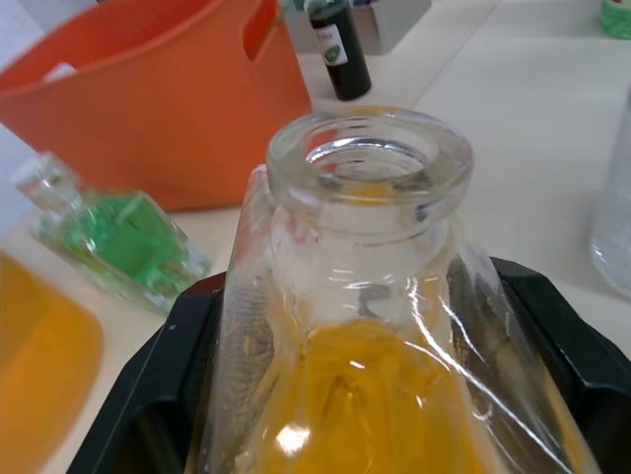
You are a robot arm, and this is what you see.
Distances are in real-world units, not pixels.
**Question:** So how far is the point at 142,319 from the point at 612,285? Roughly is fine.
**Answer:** Somewhere around 31 cm.

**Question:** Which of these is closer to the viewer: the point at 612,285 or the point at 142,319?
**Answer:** The point at 612,285, by the look of it.

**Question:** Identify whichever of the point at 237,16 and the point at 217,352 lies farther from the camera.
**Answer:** The point at 237,16 is further.

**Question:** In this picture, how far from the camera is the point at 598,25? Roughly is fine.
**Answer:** Somewhere near 33 cm.

